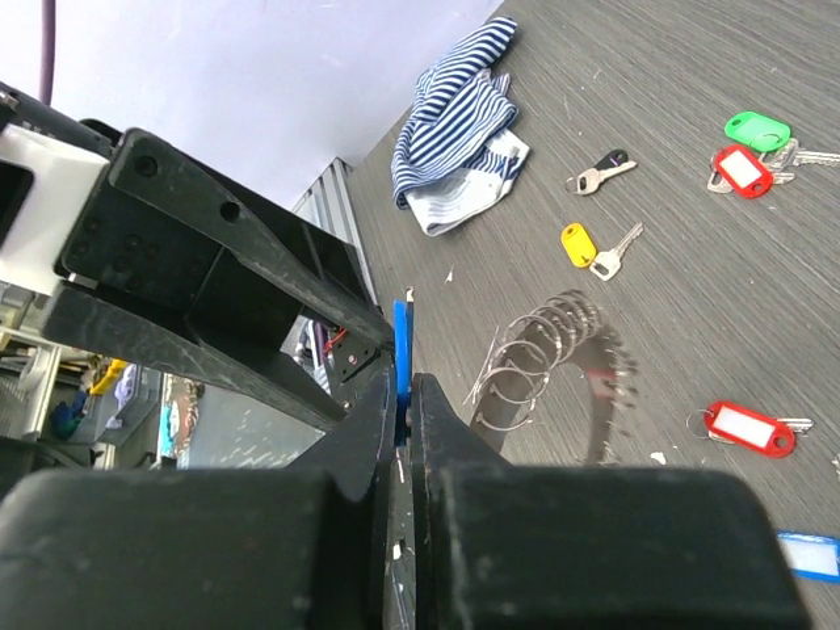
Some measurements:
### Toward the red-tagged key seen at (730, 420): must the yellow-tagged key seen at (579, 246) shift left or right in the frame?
Right.

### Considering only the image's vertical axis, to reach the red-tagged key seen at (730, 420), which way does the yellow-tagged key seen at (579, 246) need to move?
Down.

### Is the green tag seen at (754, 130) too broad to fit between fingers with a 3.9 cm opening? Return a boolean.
False

